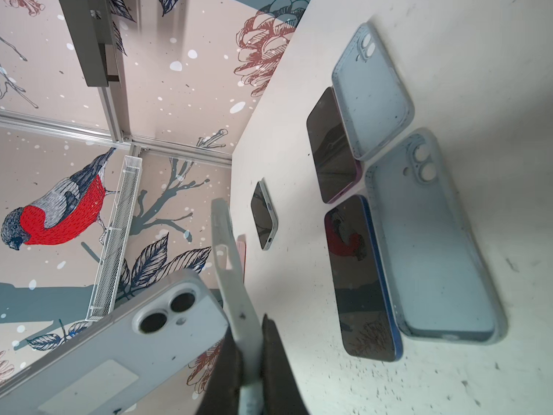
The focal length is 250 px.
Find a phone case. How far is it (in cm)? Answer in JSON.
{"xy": [442, 291], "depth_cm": 18.5}
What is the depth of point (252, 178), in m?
0.680
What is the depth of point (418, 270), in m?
0.204
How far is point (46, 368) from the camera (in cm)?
12.4
